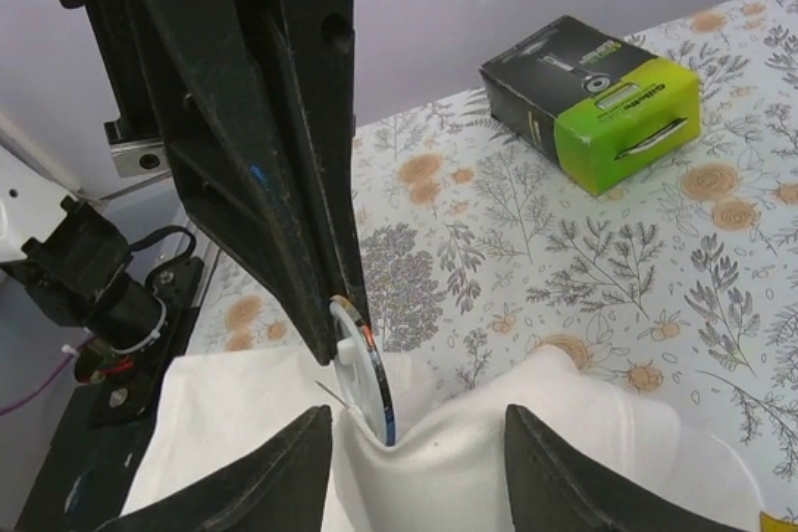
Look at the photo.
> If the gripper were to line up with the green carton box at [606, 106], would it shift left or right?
right
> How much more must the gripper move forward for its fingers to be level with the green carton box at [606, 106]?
33.5 cm
